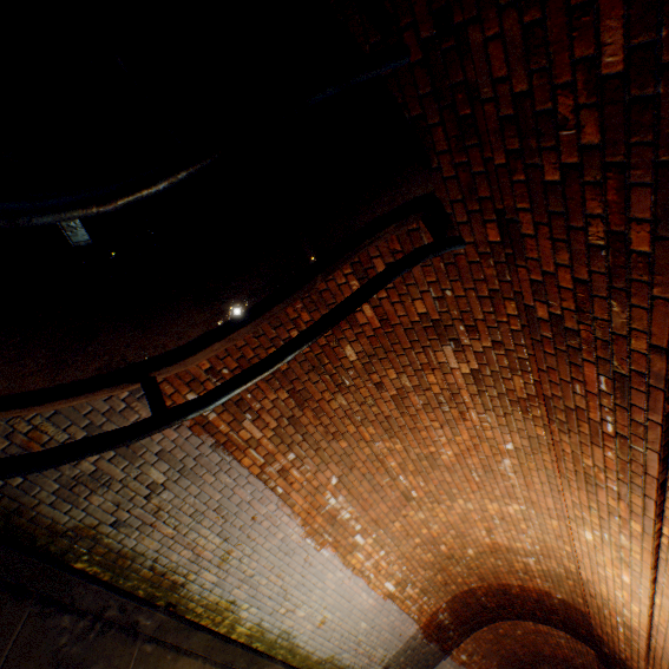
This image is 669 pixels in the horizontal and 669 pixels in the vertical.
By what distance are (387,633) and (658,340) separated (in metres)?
7.52

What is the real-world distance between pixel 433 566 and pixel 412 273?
6.01 meters

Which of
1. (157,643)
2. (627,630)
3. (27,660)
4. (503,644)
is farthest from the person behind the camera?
(503,644)

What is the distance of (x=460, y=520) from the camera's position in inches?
228

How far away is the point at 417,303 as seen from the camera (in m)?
3.16

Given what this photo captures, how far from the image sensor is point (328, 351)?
147 inches

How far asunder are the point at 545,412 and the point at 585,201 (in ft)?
7.26

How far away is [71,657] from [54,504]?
4.56 feet

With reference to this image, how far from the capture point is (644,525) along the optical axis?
2942 millimetres

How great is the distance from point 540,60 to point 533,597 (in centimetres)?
930

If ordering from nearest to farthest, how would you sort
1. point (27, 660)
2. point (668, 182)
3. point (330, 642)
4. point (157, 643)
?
point (668, 182) → point (27, 660) → point (157, 643) → point (330, 642)

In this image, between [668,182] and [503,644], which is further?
[503,644]

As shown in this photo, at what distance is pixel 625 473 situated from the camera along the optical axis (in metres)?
2.69

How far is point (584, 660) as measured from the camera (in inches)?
363

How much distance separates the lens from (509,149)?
1770 millimetres

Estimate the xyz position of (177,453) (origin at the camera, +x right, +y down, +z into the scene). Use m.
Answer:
(-1.50, 1.15, 3.72)

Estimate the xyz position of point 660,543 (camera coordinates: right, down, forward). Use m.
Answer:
(2.80, 1.79, 3.14)

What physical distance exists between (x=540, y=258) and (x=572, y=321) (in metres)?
0.44

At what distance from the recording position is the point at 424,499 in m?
5.43

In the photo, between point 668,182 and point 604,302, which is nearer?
point 668,182

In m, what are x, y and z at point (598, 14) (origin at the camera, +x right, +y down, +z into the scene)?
(0.86, -1.04, 1.18)

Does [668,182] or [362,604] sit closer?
[668,182]

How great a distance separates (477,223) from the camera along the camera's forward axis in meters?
2.36
